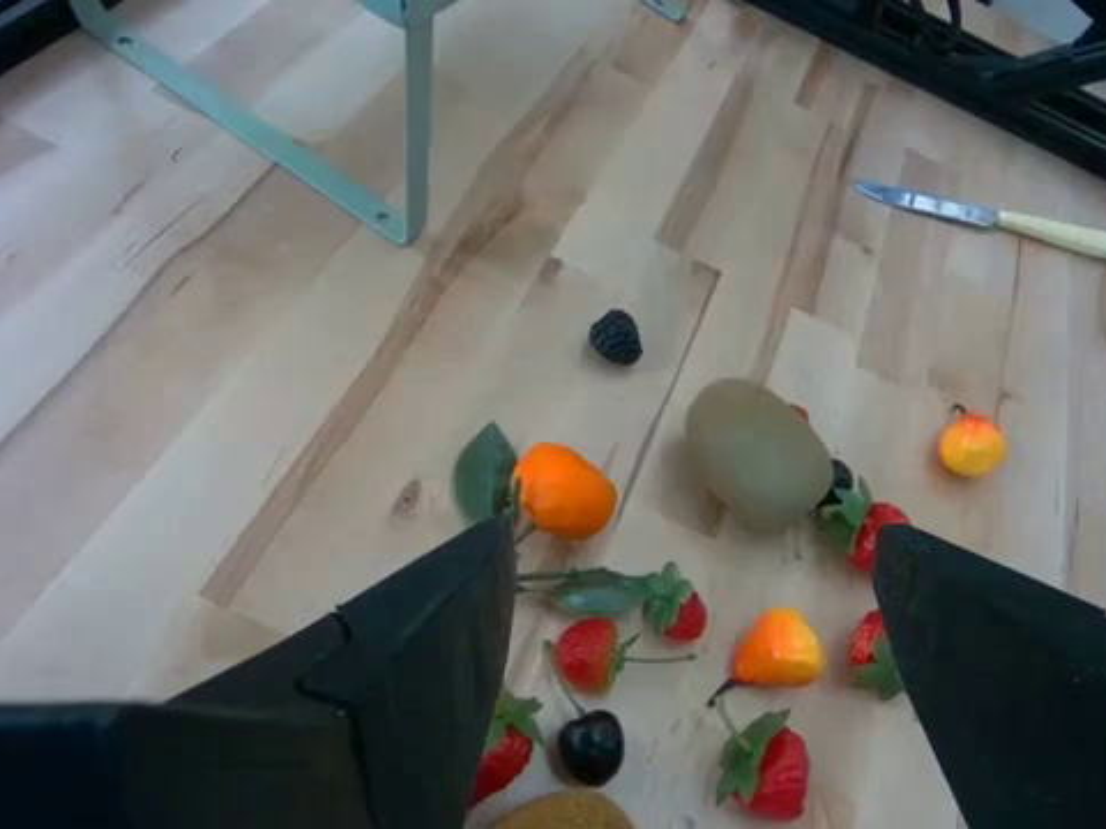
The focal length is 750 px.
Does the round orange at x=570, y=496 exceed the width that fits between gripper fingers opened to 2 cm?
1. No
2. Yes
=> 2
To get the bumpy black berry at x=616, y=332 onto the round orange at x=570, y=496, is the required image direction down or up?
1. down
2. up
=> 1
